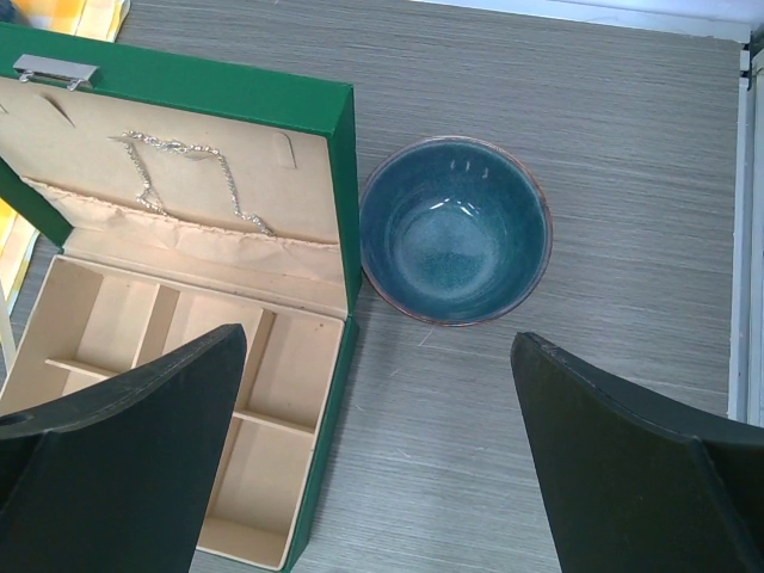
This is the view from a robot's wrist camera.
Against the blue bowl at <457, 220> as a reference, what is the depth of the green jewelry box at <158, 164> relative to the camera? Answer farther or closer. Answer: closer
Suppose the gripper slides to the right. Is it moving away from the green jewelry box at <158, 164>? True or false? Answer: True
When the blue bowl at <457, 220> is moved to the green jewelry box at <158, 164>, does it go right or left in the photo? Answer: left
